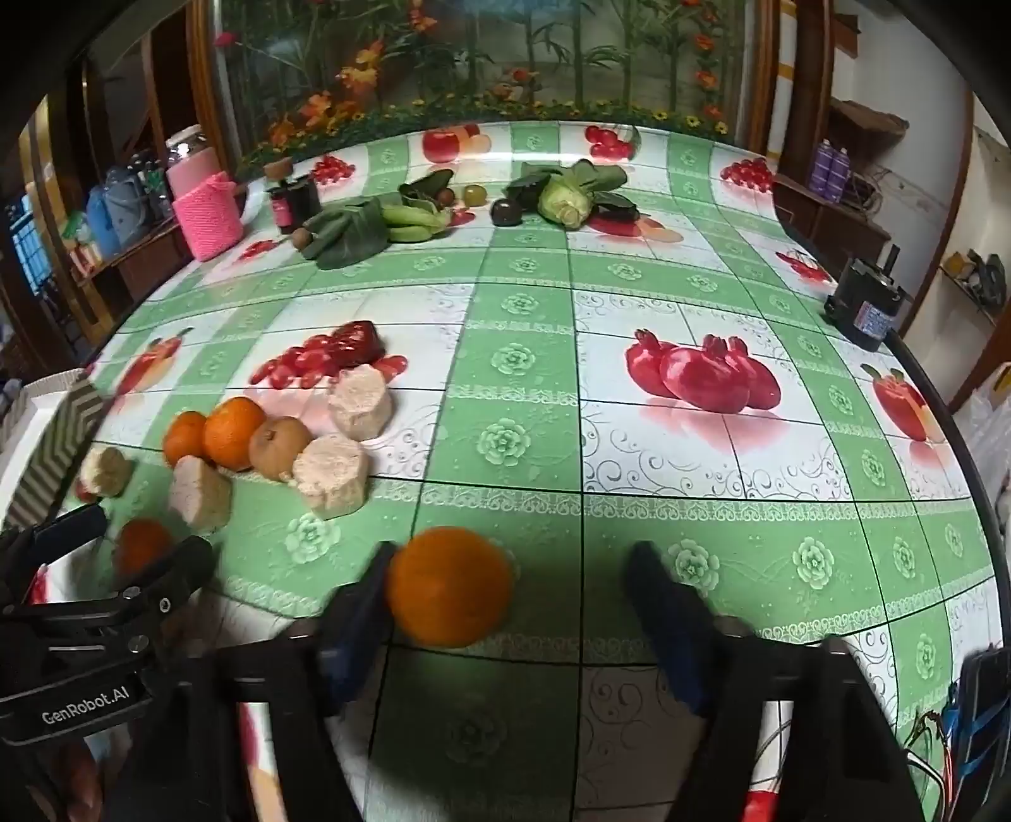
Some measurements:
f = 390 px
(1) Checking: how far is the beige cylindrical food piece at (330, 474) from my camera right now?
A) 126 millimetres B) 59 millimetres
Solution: A
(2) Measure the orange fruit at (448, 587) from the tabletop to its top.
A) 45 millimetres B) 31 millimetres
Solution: B
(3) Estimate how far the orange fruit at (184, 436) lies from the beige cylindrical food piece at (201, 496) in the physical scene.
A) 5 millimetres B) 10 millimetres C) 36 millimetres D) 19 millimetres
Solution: C
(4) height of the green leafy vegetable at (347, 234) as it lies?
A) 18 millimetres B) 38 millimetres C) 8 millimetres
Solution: B
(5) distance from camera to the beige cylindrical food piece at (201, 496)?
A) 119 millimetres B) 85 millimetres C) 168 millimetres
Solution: A
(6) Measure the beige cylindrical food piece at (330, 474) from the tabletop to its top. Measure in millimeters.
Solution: 17 millimetres
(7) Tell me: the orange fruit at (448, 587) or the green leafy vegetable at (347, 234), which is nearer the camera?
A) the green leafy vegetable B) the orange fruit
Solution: B
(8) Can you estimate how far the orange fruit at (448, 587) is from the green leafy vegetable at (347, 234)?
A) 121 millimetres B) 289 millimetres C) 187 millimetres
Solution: B
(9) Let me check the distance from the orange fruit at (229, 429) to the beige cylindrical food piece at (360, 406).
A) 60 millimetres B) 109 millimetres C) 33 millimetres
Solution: A
